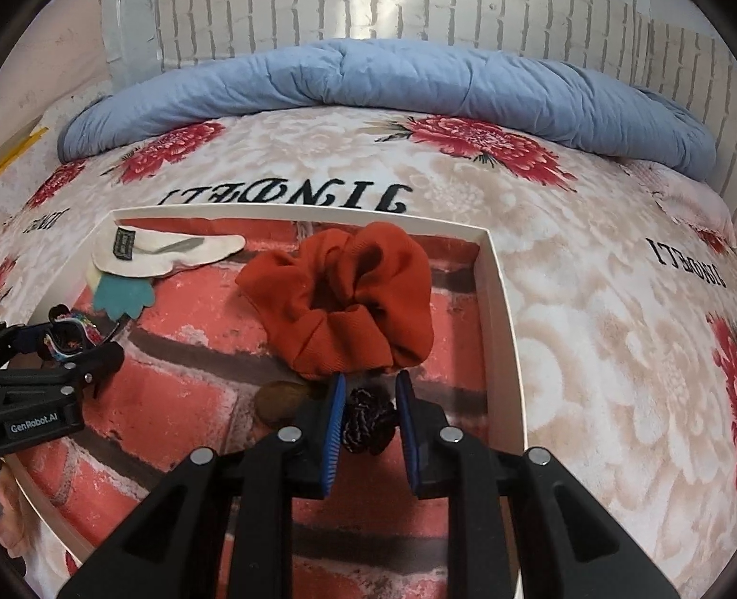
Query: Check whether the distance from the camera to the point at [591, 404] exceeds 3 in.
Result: yes
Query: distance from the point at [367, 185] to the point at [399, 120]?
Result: 10.3 in
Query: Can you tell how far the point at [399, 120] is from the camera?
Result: 16.8 in
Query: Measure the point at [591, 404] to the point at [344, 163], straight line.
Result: 12.0 in
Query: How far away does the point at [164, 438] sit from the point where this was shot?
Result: 4.3 in
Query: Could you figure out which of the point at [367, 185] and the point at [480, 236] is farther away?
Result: the point at [367, 185]
